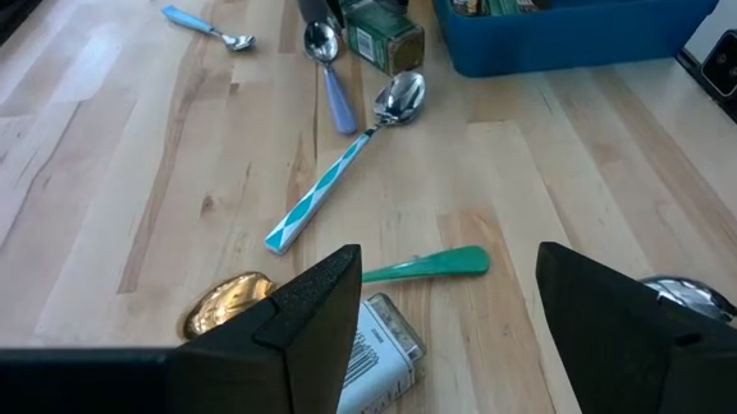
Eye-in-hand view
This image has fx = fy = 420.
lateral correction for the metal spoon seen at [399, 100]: left
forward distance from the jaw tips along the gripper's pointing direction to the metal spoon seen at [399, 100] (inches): 10.6
